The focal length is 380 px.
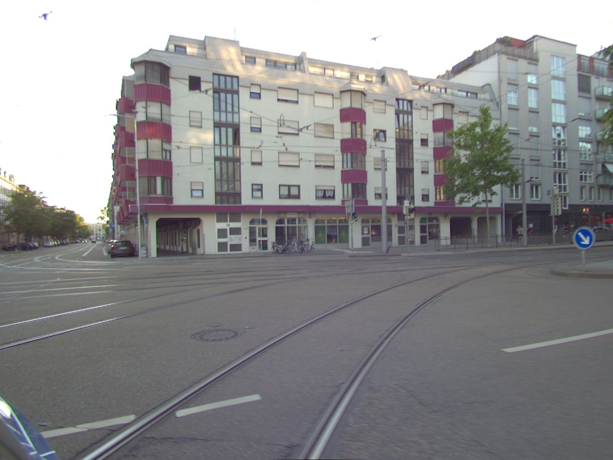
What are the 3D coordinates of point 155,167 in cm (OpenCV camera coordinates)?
(-1130, -455, 2904)

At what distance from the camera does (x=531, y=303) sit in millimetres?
6996

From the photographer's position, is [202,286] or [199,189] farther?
[199,189]

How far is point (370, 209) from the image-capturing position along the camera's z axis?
36346 mm

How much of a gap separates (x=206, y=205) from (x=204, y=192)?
1.49 m

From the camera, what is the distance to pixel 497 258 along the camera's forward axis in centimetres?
1736

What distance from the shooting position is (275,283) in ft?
37.5

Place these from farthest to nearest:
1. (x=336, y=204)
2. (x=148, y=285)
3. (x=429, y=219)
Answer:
(x=429, y=219)
(x=336, y=204)
(x=148, y=285)

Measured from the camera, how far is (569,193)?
46433 millimetres

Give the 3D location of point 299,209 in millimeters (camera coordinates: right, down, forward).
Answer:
(-595, -1715, 32479)

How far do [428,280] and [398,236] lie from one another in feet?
88.2

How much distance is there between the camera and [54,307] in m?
8.56

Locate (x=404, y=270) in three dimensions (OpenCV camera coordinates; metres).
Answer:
(3.51, 1.42, 13.55)

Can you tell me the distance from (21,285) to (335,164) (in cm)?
2628

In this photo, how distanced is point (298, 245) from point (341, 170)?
9.56 meters

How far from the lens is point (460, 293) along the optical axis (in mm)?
8422

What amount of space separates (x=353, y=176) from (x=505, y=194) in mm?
19907

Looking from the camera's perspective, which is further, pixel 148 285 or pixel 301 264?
pixel 301 264

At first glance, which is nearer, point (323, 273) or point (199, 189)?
point (323, 273)

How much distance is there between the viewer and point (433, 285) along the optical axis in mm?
9929

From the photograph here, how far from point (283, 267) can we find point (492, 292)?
31.6ft

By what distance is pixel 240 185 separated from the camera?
32.0 meters

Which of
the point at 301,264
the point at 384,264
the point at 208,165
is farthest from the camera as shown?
the point at 208,165
